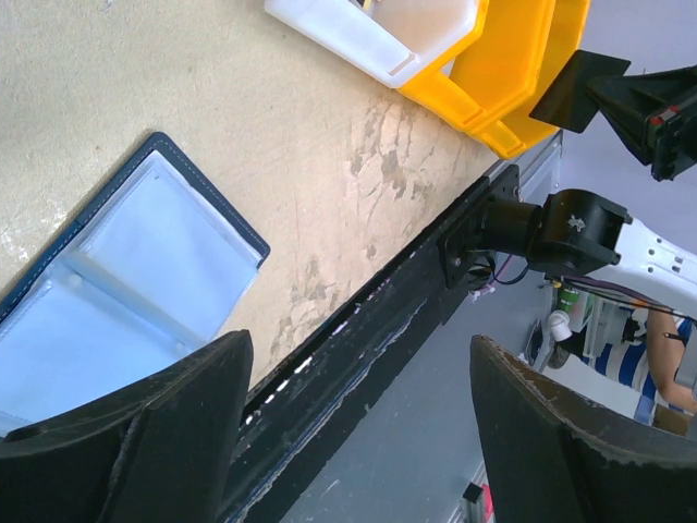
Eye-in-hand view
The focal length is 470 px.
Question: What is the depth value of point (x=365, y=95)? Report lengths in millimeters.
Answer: 352

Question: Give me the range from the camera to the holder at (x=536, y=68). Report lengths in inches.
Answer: 15.4

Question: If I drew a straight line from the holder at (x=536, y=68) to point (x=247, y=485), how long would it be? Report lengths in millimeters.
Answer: 407

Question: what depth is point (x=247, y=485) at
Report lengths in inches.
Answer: 13.6

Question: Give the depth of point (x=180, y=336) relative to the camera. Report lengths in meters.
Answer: 0.267

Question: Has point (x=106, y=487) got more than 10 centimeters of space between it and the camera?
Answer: Nope.

